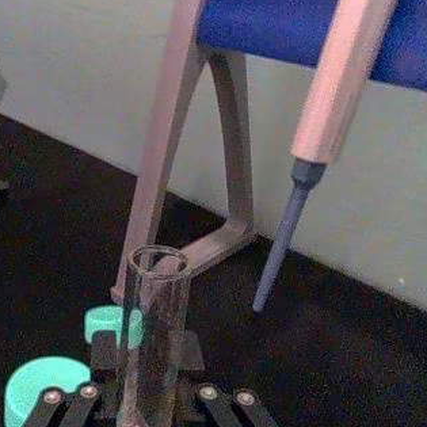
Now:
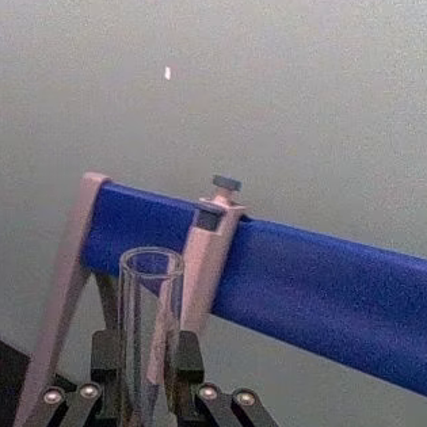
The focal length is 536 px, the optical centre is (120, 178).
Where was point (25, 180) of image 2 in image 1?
out of view
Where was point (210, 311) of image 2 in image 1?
[370, 75]
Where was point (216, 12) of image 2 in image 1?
out of view
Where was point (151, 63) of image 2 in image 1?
out of view
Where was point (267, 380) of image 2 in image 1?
[415, 179]
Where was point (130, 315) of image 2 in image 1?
moved
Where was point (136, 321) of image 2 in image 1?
moved
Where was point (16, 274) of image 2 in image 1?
[116, 88]
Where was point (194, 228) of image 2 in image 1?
out of view
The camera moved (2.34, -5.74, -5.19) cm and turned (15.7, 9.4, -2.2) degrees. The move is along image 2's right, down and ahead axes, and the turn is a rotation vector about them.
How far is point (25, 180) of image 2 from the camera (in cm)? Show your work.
Match in image 1: out of view, so can't triangulate
Estimated depth ≈ 65.6 cm
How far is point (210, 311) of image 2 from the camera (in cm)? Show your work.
Match in image 1: (370, 75)
Lens distortion: small
Corrected for the turn = (370, 75) rotated by (-15.7, -9.4, 2.2) degrees = (268, 233)
Disparity in y = 233 - 311 = -78 px
Pixels from centre = 233 - 178 = 55 px
Depth = (focal length · move down - pixels from centre · move ahead) / disparity = (536 · (-5.74) - 55 · (-5.19)) / (-78) = (-3076.64 - (-285.45)) / (-78) = -2791.19 / (-78) = 35.8 cm
